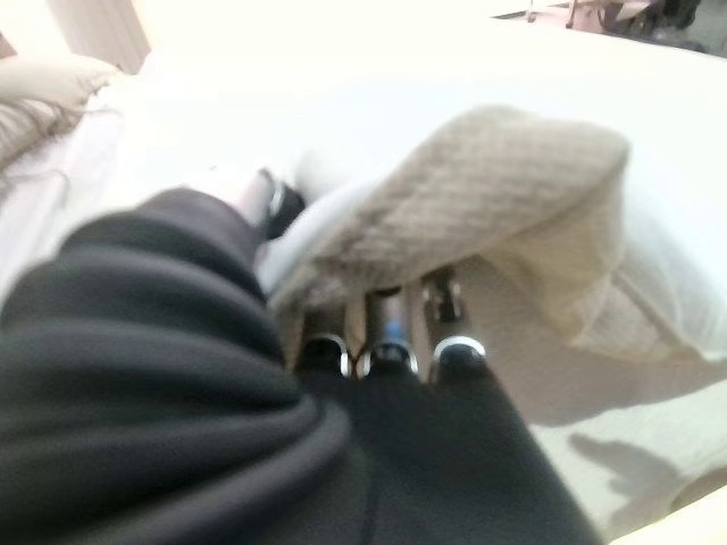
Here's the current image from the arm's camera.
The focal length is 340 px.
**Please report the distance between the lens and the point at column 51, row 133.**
85.2 cm

